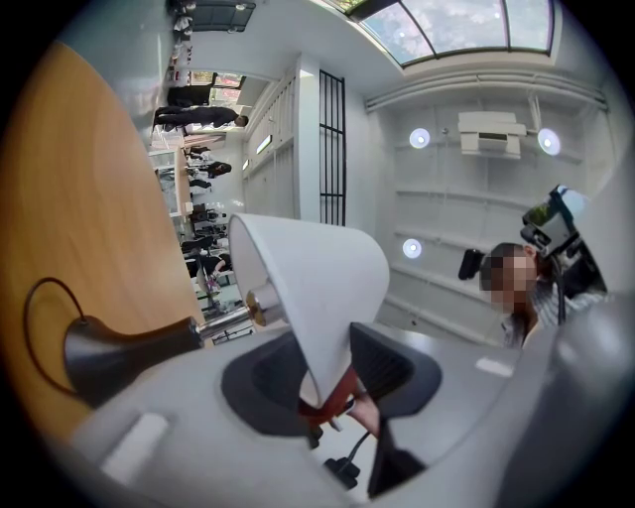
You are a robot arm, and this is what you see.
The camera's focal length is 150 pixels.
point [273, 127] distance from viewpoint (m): 3.03
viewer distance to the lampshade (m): 0.09
